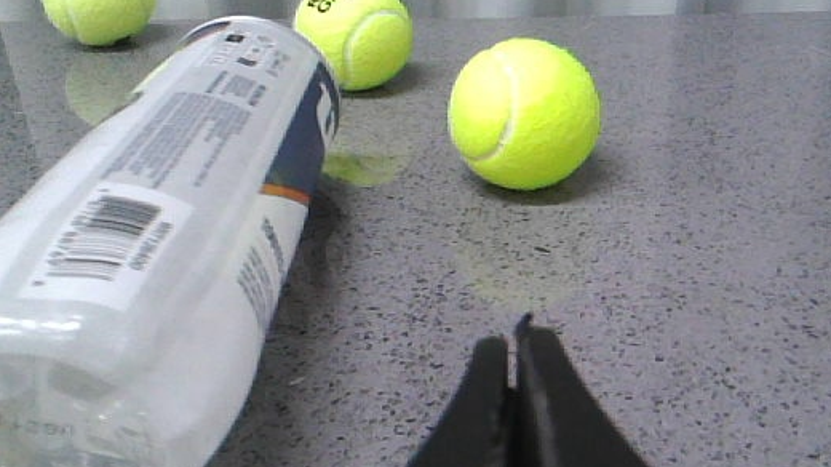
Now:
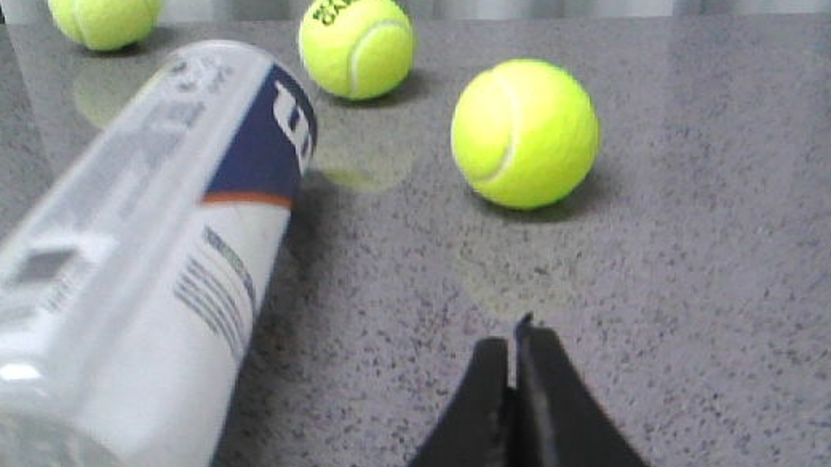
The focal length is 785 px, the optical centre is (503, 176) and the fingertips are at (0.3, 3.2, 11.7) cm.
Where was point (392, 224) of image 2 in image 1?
[387, 205]
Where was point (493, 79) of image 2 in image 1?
[491, 55]
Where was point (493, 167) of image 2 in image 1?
[491, 144]
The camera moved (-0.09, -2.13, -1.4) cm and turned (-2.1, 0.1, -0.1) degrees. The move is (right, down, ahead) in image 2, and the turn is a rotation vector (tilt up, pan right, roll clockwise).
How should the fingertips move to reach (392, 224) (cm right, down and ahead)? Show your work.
Match in image 1: (387, 205)
Lens distortion: small
Corrected for the turn = (387, 205) rotated by (2.1, -0.1, 0.1) degrees = (386, 176)
Disparity in y = 176 - 224 = -48 px
Pixels from centre = 176 - 176 = 0 px
Depth = (focal length * move down - pixels from centre * move ahead) / disparity = (785 * (-2.13) - 0 * (-1.4)) / (-48) = (-1672.05 - 0) / (-48) = -1672.05 / (-48) = 34.8 cm
Right of the camera = (x - centre x) * depth / focal length = (392 - 503) * 34.8 / 785 = -4.9 cm
Down from the camera = (y - centre y) * depth / focal length = (224 - 176) * 34.8 / 785 = 2.1 cm
Offset = (right, down, depth) - fingertips = (-4.9, 2.1, 34.8) - (0.3, 3.2, 11.7) = (-5.2, -1.1, 23.1) cm
Would closing now pinch that exact spot? no
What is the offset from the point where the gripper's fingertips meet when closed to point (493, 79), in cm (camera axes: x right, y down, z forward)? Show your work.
Match in image 1: (491, 55)
Lens distortion: small
Corrected for the turn = (491, 55) rotated by (2.1, -0.1, 0.1) degrees = (490, 25)
Disparity in y = 25 - 79 = -54 px
Pixels from centre = 25 - 176 = -151 px
Depth = (focal length * move down - pixels from centre * move ahead) / disparity = (785 * (-2.13) - (-151) * (-1.4)) / (-54) = (-1672.05 - 211.4) / (-54) = -1883.45 / (-54) = 34.9 cm
Right of the camera = (x - centre x) * depth / focal length = (493 - 503) * 34.9 / 785 = -0.4 cm
Down from the camera = (y - centre y) * depth / focal length = (79 - 176) * 34.9 / 785 = -4.3 cm
Offset = (right, down, depth) - fingertips = (-0.4, -4.3, 34.9) - (0.3, 3.2, 11.7) = (-0.7, -7.5, 23.2) cm
Would closing now pinch that exact spot? no
